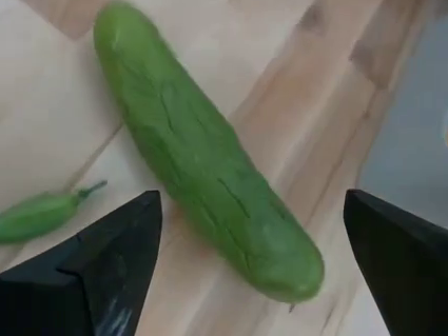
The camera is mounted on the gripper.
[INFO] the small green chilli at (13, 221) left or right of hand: Left.
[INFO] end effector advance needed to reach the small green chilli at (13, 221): 2.6 centimetres.
